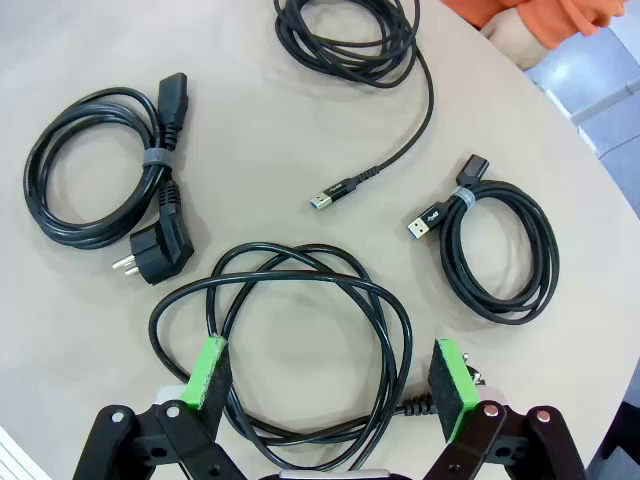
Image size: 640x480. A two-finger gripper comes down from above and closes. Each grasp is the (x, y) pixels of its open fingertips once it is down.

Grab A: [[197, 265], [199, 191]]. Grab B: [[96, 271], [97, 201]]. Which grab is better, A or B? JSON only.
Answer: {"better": "B", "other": "slips"}

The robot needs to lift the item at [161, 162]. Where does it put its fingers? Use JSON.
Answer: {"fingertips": [[119, 167], [217, 209]]}

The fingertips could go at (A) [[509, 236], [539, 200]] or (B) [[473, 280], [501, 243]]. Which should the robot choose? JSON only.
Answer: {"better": "A", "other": "too_narrow"}

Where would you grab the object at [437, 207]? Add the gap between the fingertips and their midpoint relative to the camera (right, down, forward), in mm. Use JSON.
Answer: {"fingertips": [[446, 308], [478, 268]], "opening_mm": 44, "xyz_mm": [112, 31, 273]}

